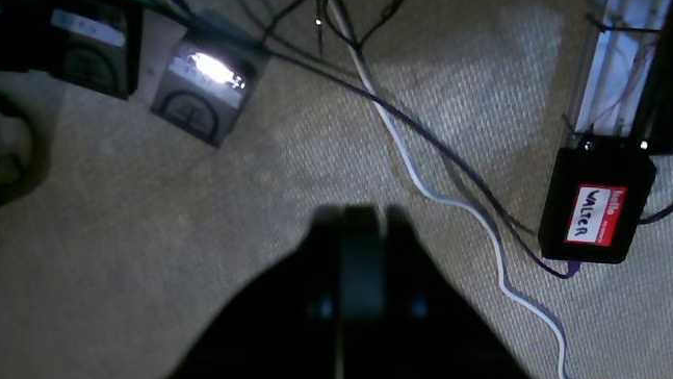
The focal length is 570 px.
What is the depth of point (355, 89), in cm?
63.0
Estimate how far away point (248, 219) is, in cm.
74.3
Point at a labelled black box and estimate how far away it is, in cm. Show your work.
Location: (594, 216)
Edges: (583, 260), (611, 143)
Size in the image = sqrt((611 - 583)**2 + (260 - 143)**2) = 120 px
True size ~ 13.2 cm
Depth = focal length * true size / size in the image = 570 * 13.2 / 120 = 62.7 cm
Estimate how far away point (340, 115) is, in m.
0.648
